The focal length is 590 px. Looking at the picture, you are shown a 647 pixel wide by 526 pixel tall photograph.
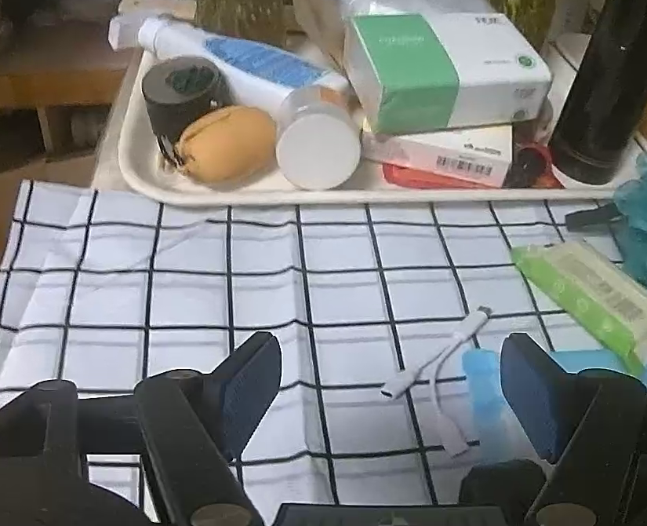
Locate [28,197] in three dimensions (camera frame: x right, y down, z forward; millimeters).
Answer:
(-197, -39, 350)

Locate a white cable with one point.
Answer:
[437,380]

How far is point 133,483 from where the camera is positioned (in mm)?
246

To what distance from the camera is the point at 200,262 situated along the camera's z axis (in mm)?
342

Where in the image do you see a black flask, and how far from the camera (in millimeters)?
(632, 42), 351 millimeters

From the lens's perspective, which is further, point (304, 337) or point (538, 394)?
point (304, 337)

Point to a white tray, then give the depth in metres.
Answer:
[239,191], 0.378 metres

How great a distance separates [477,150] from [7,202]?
62.9cm

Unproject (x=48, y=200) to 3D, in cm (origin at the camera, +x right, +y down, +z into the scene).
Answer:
(-18.5, -3.8, 35.7)

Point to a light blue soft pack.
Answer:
(488,395)

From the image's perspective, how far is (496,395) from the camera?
287 mm

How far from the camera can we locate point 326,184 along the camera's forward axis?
1.229 feet

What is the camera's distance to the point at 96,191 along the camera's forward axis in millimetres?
371

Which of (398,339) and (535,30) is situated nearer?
(398,339)

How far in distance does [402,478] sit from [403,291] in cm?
11.8

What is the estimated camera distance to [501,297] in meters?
0.348

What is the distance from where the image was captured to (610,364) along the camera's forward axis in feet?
0.995

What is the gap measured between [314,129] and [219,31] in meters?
0.183

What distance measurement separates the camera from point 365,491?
0.258 metres

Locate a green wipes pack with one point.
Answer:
(596, 297)

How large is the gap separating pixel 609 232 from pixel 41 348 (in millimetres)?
389

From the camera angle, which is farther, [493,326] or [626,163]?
[626,163]
